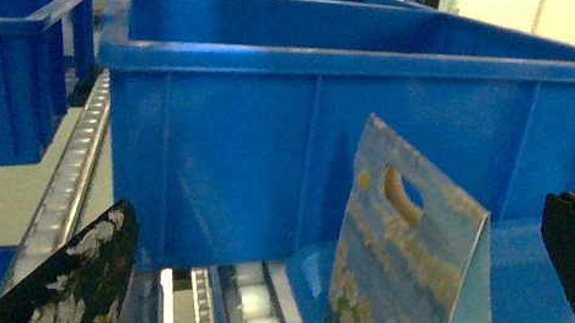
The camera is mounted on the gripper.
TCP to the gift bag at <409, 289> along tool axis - 8.5 cm.
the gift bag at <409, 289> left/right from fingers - Right by 4.4 cm.
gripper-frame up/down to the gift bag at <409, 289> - Down by 13.0 cm.
